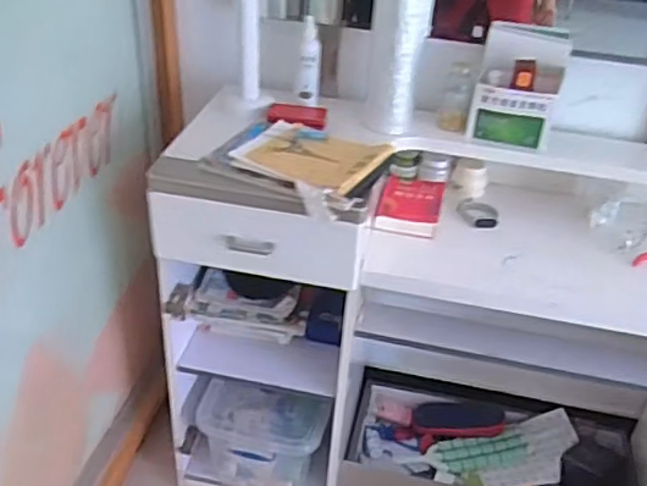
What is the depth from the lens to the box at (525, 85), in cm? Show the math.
Edges: (534, 25), (504, 147)
Physical span across the line of sight ≈ 22.4 cm
Span in pixels = √((534 − 504)² + (147 − 25)²) = 126 px
Focal length ≈ 690 px
Depth = focal length × physical span ÷ span in pixels = 690 × 22.4 ÷ 126 = 122.7 cm
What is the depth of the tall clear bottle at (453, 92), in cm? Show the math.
Edges: (463, 61), (449, 131)
Physical span across the line of sight ≈ 13.0 cm
Span in pixels = √((463 − 449)² + (131 − 61)²) = 71 px
Depth = focal length × physical span ÷ span in pixels = 690 × 13.0 ÷ 71 = 126.3 cm
